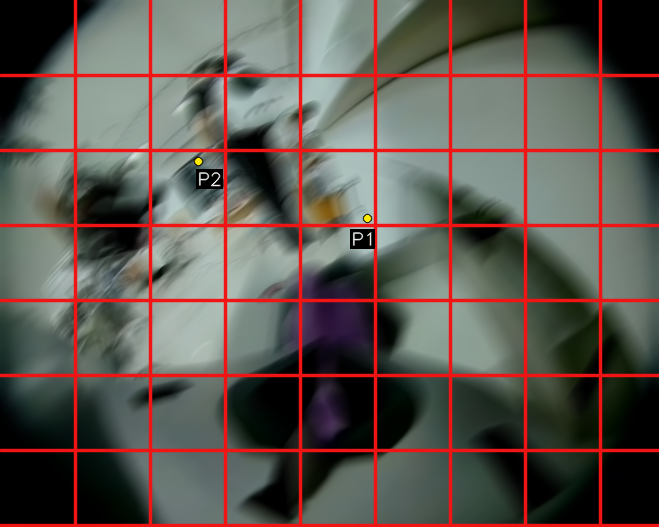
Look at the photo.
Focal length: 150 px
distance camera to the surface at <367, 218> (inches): 15.1
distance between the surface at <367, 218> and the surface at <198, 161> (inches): 197.8
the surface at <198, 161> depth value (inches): 114.7
